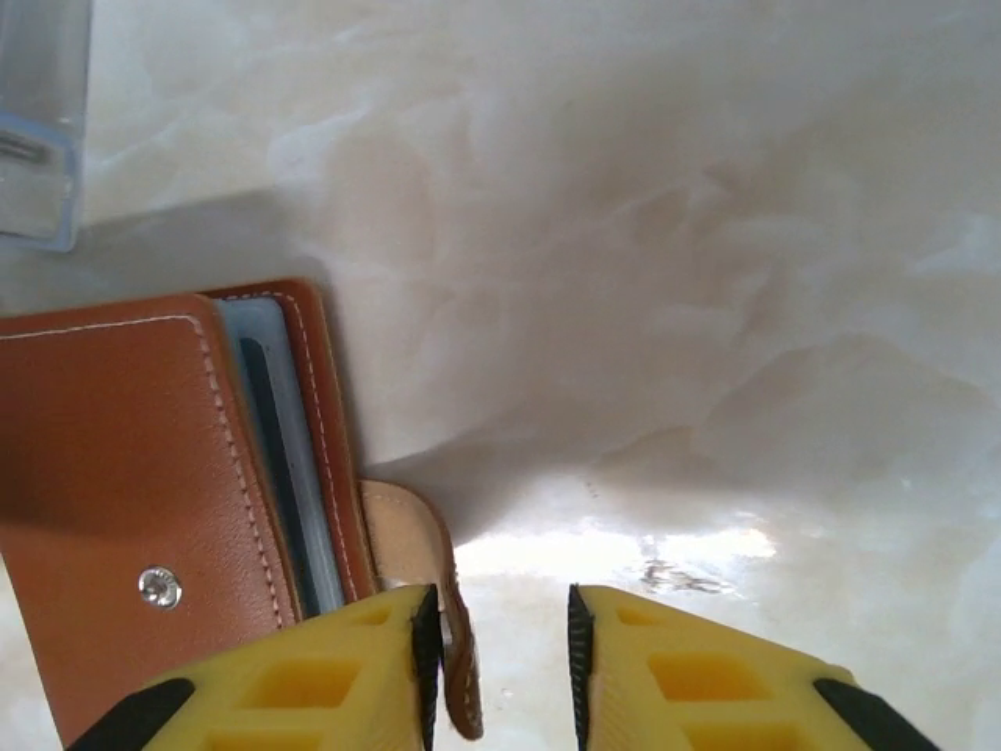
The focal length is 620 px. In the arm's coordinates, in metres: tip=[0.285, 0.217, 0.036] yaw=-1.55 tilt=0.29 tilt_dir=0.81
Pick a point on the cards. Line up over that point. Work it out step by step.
Cards: pixel (297, 470)
Where the gripper would land: (534, 527)
Offset right in the picture ≈ -0.041 m
Offset up in the picture ≈ 0.016 m
Picture right, in the arm's axes = (cos(yaw), sin(yaw)) = (cos(-1.55), sin(-1.55)) = (0.021, -1.000)
Picture up, in the arm's axes = (-sin(yaw), cos(yaw)) = (1.000, 0.021)
Move = offset right * picture right + offset up * picture up = -0.041 * (0.021, -1.000) + 0.016 * (1.000, 0.021) = (0.015, 0.041) m
New position = tip + move = (0.285, 0.217) + (0.015, 0.041) = (0.300, 0.258) m
Distance to move = sqrt(0.015^2 + 0.041^2) = 0.044 m
Lined up to begin with (within 0.02 m)? 0.044 >= 0.02, so no
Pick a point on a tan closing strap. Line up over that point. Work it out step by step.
Tan closing strap: pixel (423, 548)
Where the gripper would land: (534, 527)
Offset right in the picture ≈ -0.022 m
Offset up in the picture ≈ -0.005 m
Picture right, in the arm's axes = (cos(yaw), sin(yaw)) = (cos(-1.55), sin(-1.55)) = (0.021, -1.000)
Picture up, in the arm's axes = (-sin(yaw), cos(yaw)) = (1.000, 0.021)
Move = offset right * picture right + offset up * picture up = -0.022 * (0.021, -1.000) + (-0.005) * (1.000, 0.021) = (-0.005, 0.022) m
New position = tip + move = (0.285, 0.217) + (-0.005, 0.022) = (0.280, 0.239) m
Distance to move = sqrt((-0.005)^2 + 0.022^2) = 0.023 m
Lined up to begin with (within 0.02 m)? 0.023 >= 0.02, so no
